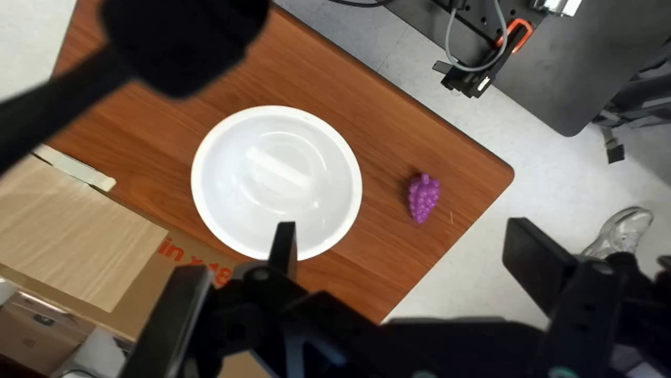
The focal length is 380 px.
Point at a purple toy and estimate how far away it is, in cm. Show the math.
Position in the image: (425, 187)
Endpoints: (409, 195), (436, 201)
Size in pixels = sqrt((436 - 409)**2 + (201 - 195)**2) = 28 px
Real size ~ 3.8 cm
Depth = focal length * real size / size in pixels = 380 * 3.8 / 28 = 51.6 cm
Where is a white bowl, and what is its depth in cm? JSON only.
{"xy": [276, 174], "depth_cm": 53.9}
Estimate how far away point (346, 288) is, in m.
0.63
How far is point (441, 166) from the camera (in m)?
0.53
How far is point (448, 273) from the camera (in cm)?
156.5
